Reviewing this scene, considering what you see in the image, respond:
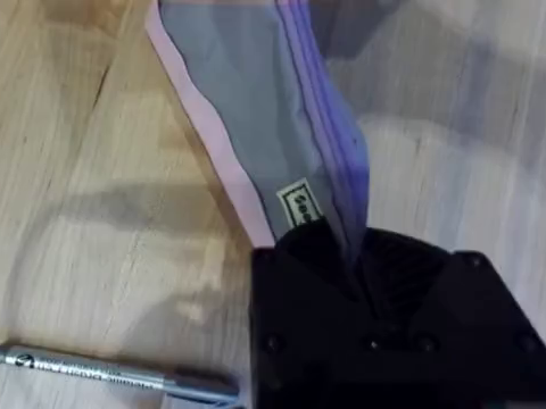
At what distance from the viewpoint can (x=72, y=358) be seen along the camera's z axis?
23.3 centimetres

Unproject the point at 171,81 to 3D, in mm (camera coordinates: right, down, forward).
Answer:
(-66, -79, 264)

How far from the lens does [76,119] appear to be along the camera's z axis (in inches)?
10.01

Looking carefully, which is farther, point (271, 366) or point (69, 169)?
point (69, 169)

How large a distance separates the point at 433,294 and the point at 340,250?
40 mm

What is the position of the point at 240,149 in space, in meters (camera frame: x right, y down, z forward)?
(-0.016, -0.028, 0.208)

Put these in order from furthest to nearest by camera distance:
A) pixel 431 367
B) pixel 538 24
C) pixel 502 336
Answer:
pixel 538 24 > pixel 502 336 > pixel 431 367

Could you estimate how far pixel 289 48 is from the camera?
18.0 centimetres

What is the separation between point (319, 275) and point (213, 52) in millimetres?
121

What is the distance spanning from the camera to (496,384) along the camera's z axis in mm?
106

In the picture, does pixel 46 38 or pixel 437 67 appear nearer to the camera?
pixel 46 38

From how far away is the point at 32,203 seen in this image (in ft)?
0.800

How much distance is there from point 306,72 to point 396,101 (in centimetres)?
13.3

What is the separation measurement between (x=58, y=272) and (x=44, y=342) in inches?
1.65

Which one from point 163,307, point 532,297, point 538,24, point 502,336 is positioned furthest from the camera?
point 538,24

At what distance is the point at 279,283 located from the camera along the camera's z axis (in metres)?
0.147

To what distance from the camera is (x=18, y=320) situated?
0.235m

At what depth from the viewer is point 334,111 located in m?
0.179

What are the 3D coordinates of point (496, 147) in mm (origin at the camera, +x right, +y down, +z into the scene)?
(154, -40, 298)

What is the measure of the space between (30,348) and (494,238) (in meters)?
0.301

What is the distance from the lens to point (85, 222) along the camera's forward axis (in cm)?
24.8

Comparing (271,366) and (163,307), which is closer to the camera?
(271,366)

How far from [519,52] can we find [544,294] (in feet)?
0.559
